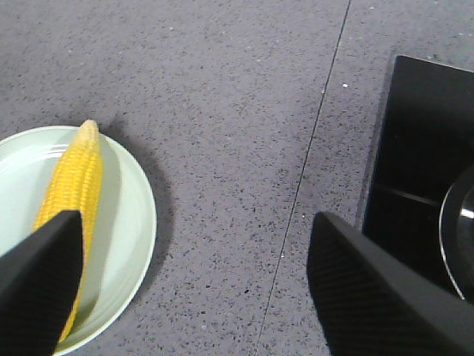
**Question:** Looking at the image, how far left or right of the fingertips is the pan seen at column 458, row 240 (inches)? Answer in JSON. Positive means right.
**Answer:** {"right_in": 8}

**Question:** remaining fingertip advance to the pan seen at column 458, row 240 (inches)? Answer in JSON.
**Answer:** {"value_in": 8}

